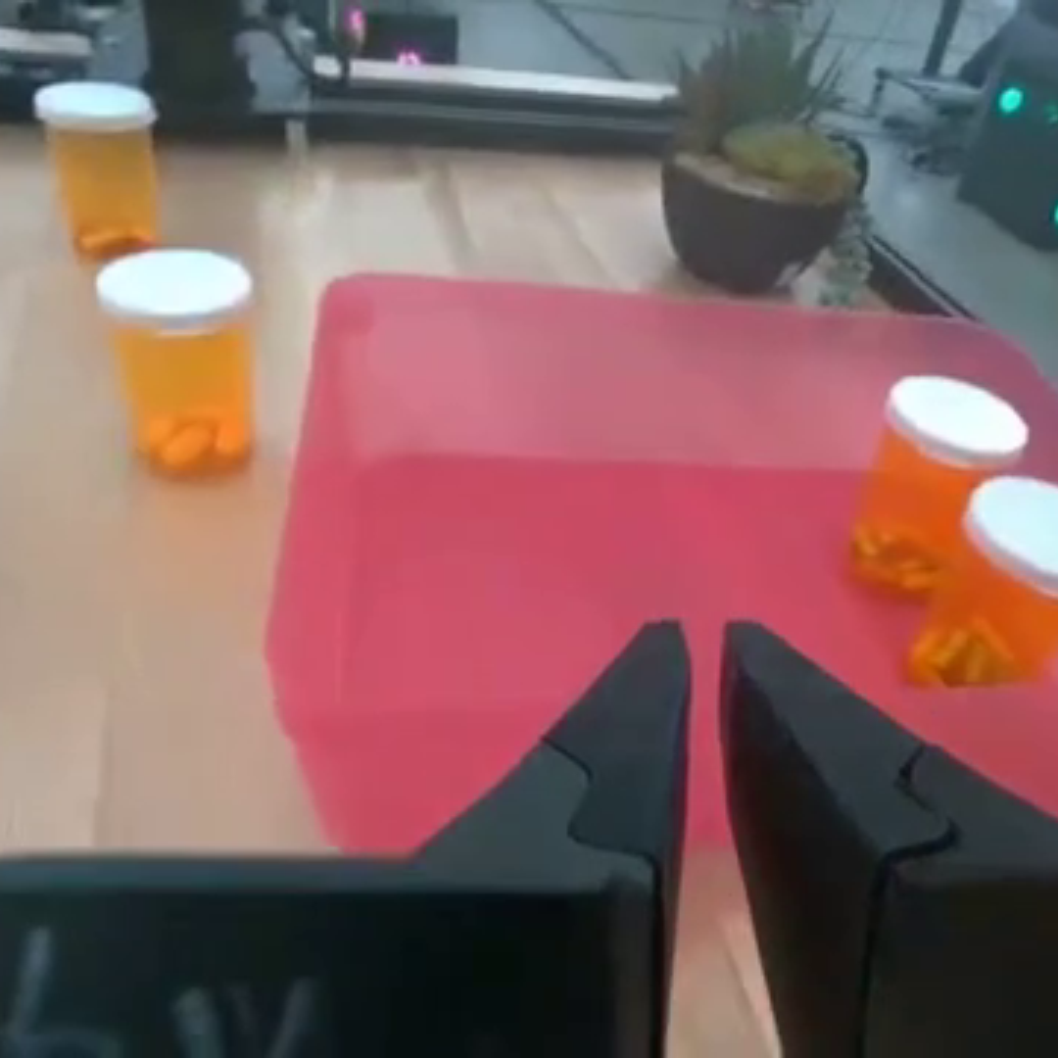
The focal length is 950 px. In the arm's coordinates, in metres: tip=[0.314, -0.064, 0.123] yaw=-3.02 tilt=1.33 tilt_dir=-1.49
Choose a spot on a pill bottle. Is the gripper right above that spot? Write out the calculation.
Pill bottle: at (174, 292)
Going straight down, the gripper lands: below the image
Gap right in the image ≈ -0.139 m
Gap up in the image ≈ 0.199 m
Image right, in the arm's axes = (cos(yaw), sin(yaw)) = (cos(-3.02), sin(-3.02)) = (-0.993, -0.121)
Image up, in the arm's axes = (-sin(yaw), cos(yaw)) = (0.121, -0.993)
Move = gap right * image right + gap up * image up = -0.139 * (-0.993, -0.121) + 0.199 * (0.121, -0.993) = (0.162, -0.181) m
Goal = tip + move = (0.314, -0.064) + (0.162, -0.181) = (0.476, -0.245) m
Length of the move = sqrt(0.162^2 + (-0.181)^2) = 0.243 m
Lined up (within 0.02 m)? 0.243 >= 0.02, so no
